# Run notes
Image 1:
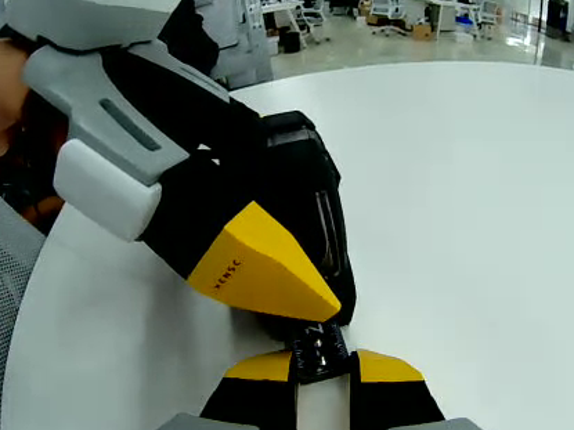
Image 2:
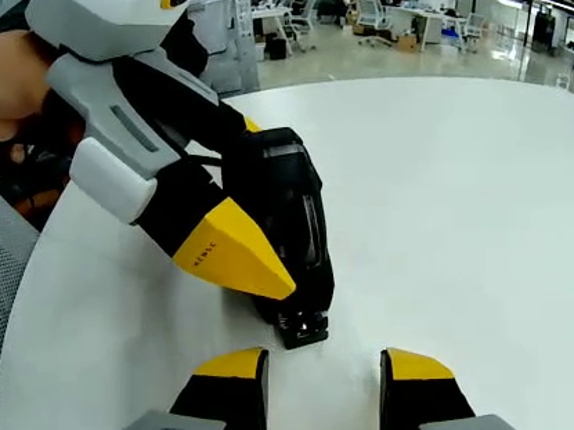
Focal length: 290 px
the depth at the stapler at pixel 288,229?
Roughly 124 mm.
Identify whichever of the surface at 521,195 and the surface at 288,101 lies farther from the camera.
The surface at 288,101.
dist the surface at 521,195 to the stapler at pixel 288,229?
Roughly 233 mm.
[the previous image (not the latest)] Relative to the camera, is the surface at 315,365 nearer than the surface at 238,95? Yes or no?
Yes.
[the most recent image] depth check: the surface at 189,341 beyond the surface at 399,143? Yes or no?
No.
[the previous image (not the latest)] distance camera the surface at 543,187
Roughly 170 mm.
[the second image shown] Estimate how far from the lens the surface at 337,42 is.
Roughly 3926 mm.
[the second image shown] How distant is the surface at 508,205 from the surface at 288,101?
Roughly 325 mm.
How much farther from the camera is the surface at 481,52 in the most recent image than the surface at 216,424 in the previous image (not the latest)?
3454 mm.
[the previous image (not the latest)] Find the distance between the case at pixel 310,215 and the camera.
Roughly 106 mm.
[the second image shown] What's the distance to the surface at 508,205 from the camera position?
Roughly 203 mm.
